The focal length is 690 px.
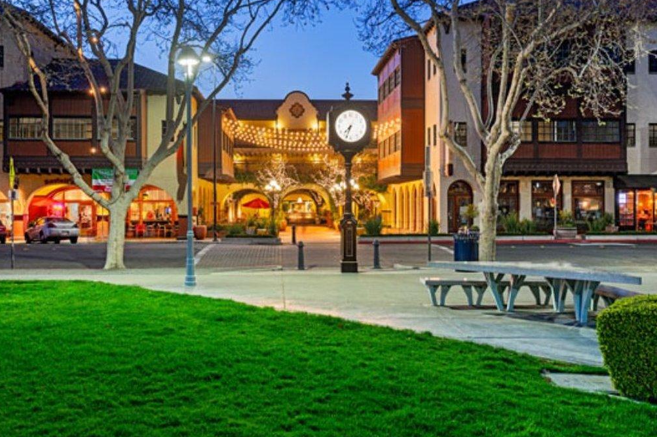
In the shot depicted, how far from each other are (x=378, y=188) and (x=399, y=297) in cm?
3952

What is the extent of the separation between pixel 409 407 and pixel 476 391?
35.4 inches

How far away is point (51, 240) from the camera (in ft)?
124

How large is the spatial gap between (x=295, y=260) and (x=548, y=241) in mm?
16585

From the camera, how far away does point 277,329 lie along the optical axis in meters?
10.2

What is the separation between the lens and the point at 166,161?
140 ft

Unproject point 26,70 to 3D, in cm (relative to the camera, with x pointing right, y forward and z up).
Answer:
(-1808, 3969, 886)

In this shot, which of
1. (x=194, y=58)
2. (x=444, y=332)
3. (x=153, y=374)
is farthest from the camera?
(x=194, y=58)

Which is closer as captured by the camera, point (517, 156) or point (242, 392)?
point (242, 392)

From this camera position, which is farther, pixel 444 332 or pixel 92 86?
pixel 92 86

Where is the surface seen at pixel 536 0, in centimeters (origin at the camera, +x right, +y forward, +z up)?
(703, 2305, 742)

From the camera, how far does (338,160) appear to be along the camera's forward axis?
50409 millimetres

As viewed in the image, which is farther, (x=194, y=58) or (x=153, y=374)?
(x=194, y=58)

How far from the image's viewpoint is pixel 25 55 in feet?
64.9

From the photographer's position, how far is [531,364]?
8354 mm

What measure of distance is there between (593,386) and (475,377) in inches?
47.3

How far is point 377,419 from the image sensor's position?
20.0 feet

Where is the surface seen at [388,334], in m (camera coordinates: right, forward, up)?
(0.83, 9.88, -1.60)

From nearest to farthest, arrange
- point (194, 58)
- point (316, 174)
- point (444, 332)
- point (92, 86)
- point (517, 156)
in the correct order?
point (444, 332)
point (194, 58)
point (92, 86)
point (517, 156)
point (316, 174)

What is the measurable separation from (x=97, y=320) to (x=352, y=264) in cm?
1025

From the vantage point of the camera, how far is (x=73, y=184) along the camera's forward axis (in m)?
44.0

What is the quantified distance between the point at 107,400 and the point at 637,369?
5018mm

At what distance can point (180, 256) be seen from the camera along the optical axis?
95.2 ft
